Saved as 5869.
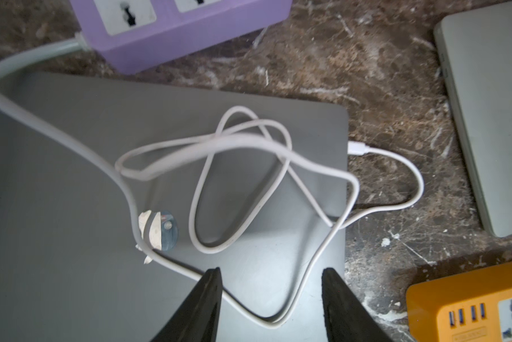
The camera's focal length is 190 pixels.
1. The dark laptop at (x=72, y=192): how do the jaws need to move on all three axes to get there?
Left: 14.2 centimetres, then up: 1.2 centimetres, then forward: 5.4 centimetres
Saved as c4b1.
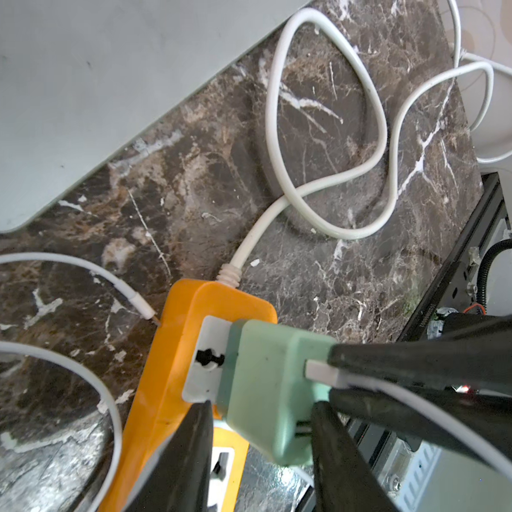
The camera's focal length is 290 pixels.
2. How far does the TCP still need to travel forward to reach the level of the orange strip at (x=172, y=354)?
2.6 centimetres
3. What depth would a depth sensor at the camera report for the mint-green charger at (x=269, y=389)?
9.8 centimetres
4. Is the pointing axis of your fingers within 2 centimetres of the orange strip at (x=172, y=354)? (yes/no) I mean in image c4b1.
No
